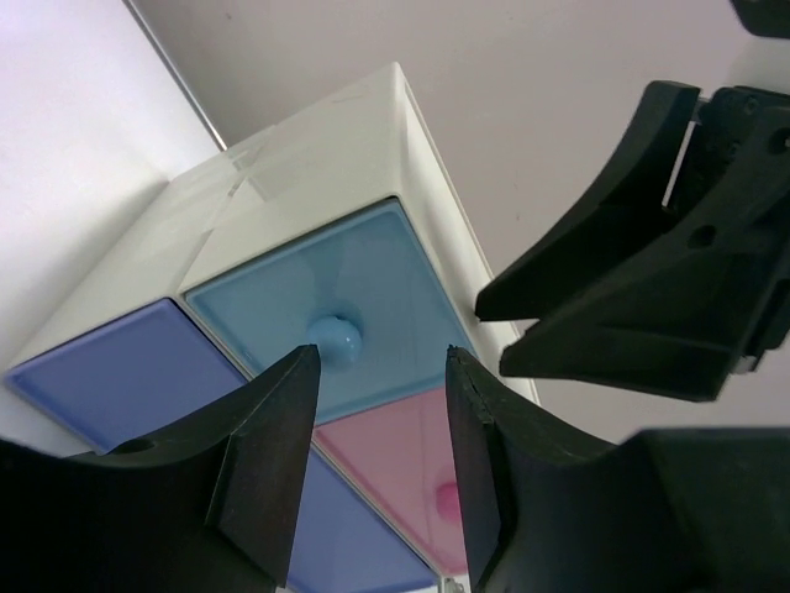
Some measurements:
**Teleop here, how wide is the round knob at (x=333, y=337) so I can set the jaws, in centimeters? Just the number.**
1.4

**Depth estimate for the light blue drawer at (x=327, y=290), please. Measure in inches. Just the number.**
5.8

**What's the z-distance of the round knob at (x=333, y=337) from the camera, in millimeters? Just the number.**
151

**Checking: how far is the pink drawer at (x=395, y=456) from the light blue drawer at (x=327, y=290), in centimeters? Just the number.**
8.8

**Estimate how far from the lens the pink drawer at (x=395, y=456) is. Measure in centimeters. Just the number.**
20.0

